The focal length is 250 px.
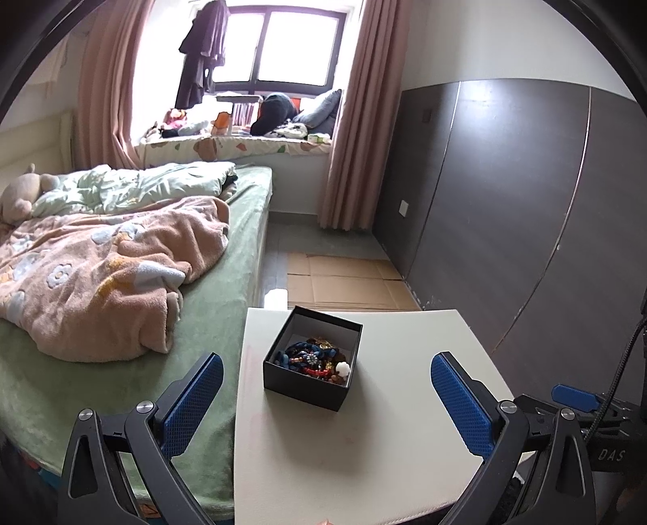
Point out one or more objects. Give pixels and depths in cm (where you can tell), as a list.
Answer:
- green bed [238, 250]: 58.2 cm
- pink blanket [101, 275]

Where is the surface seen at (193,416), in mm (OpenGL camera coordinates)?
(-50, -51, -74)

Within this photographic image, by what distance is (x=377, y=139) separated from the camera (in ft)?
4.787

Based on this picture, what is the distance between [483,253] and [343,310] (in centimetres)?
65.7

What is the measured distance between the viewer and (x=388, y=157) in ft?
5.306

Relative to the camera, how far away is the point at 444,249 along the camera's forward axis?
1.050 metres

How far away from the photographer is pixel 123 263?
29.1 cm

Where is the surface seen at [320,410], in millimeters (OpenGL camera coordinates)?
(-6, -163, -282)

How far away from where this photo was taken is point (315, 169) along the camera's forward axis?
164.4cm

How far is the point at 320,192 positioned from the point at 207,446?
175.6 cm

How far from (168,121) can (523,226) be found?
279.9 centimetres

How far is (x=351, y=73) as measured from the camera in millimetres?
1138

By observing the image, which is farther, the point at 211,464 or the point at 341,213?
the point at 341,213

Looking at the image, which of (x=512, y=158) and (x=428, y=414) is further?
(x=512, y=158)

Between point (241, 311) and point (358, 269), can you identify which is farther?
point (358, 269)

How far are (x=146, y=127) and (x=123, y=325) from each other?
217.8cm

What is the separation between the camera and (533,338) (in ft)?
1.789

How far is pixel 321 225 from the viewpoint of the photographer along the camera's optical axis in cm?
174.3
